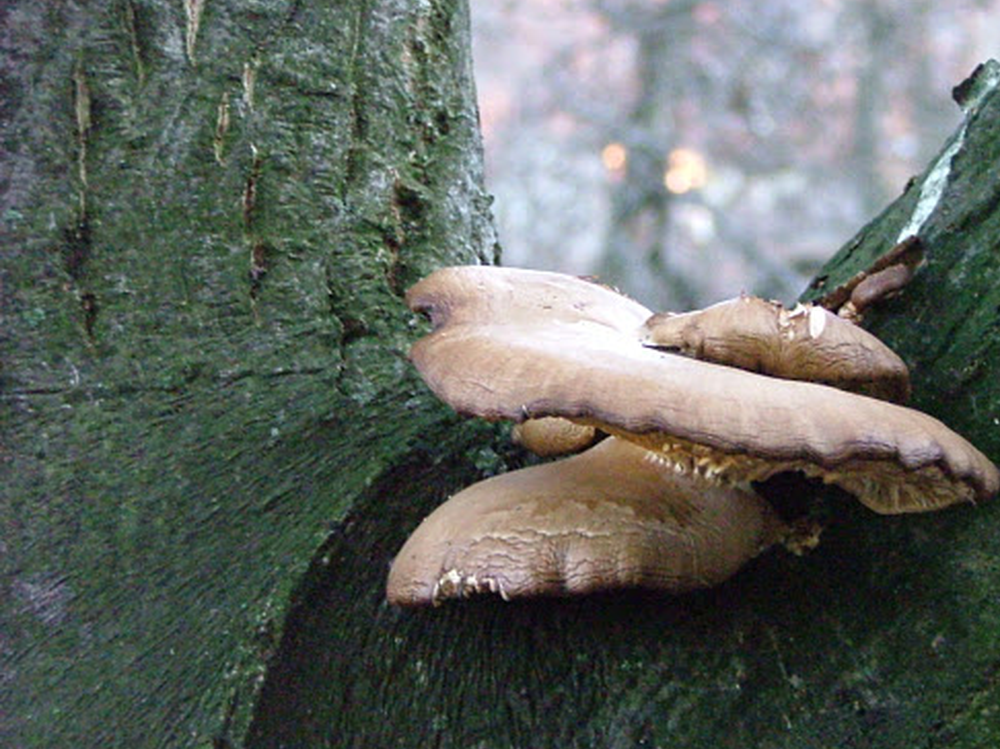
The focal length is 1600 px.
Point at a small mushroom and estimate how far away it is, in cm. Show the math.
Location: (585, 531)
Opposite edges: (400, 552), (774, 515)
Span in pixels = √((774 - 400)² + (552 - 515)²) = 376 px
Actual span ≈ 8.0 cm
Distance from the camera = focal length · actual span / span in pixels = 1600 · 8.0 / 376 = 34.0 cm
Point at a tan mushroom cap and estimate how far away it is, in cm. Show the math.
Location: (671, 394)
Opposite edges: (408, 303), (996, 488)
Span in pixels = √((996 - 408)² + (488 - 303)²) = 616 px
Actual span ≈ 12.0 cm
Distance from the camera = focal length · actual span / span in pixels = 1600 · 12.0 / 616 = 31.2 cm
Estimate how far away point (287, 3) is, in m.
0.406
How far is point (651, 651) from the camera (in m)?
0.349
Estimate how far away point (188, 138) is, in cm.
38.9
